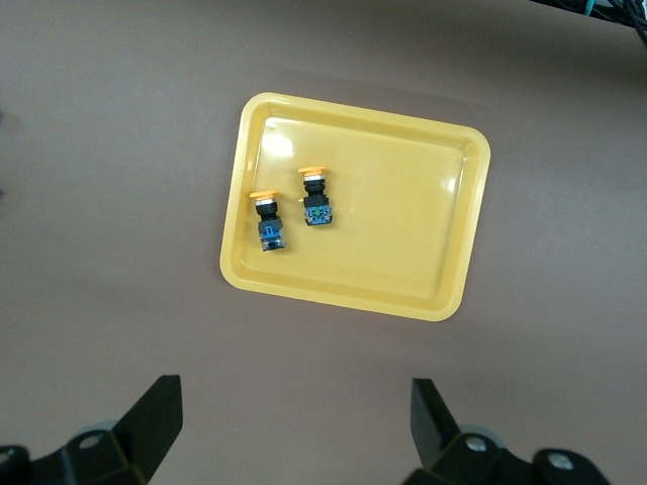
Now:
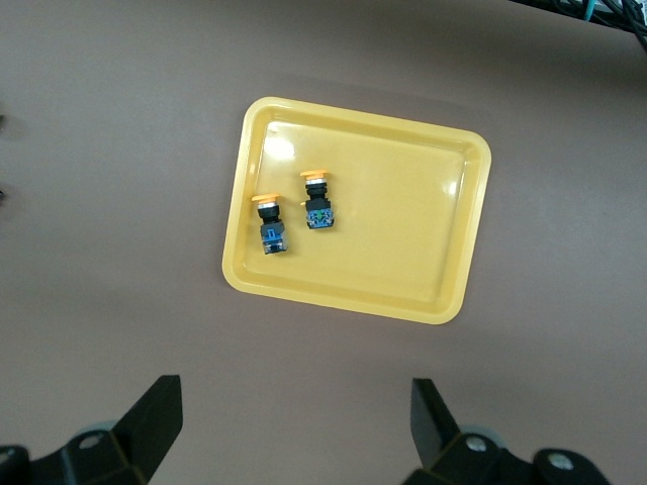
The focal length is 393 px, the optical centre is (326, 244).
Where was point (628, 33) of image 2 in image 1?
[628, 28]
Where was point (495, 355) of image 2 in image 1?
[494, 352]
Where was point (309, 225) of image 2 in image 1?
[308, 222]
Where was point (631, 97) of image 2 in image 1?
[631, 92]
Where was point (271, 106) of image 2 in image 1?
[269, 102]
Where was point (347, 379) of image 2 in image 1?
[345, 376]
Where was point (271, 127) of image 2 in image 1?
[269, 123]
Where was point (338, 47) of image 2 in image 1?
[336, 43]
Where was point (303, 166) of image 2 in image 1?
[301, 162]
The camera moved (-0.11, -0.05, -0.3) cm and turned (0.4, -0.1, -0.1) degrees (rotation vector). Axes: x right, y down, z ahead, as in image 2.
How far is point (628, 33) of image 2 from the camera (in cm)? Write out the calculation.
Match in image 1: (628, 28)
Lens distortion: small
Without the rotation = (628, 28) rotated by (-0.4, 0.1, 0.1) degrees = (628, 32)
Parallax in y = 32 − 33 = -1 px, too small to triangulate
Depth by eye ≈ 52.8 cm
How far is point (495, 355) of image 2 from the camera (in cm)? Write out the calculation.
Match in image 1: (494, 352)
Lens distortion: small
Without the rotation = (494, 352) rotated by (-0.4, 0.1, 0.1) degrees = (495, 355)
Parallax in x = 495 − 495 = 0 px, too small to triangulate
Depth by eye ≈ 56.6 cm
